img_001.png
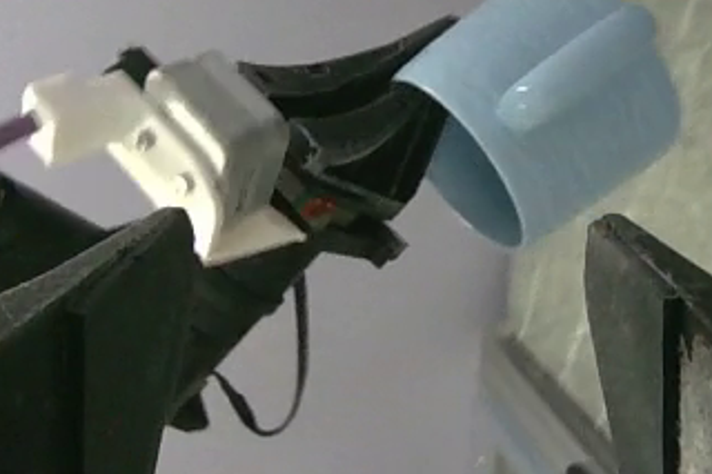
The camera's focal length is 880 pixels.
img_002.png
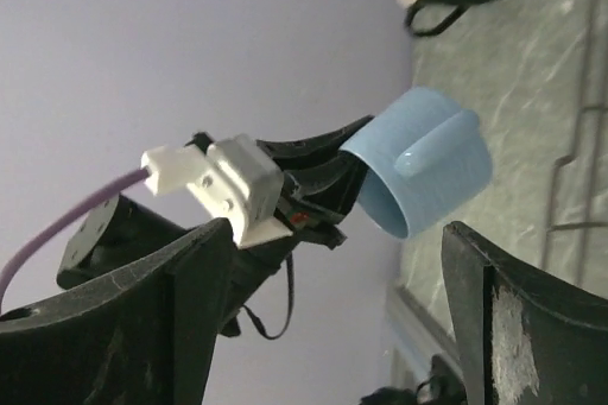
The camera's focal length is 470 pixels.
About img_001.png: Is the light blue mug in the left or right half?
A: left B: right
B
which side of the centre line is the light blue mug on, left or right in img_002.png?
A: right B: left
A
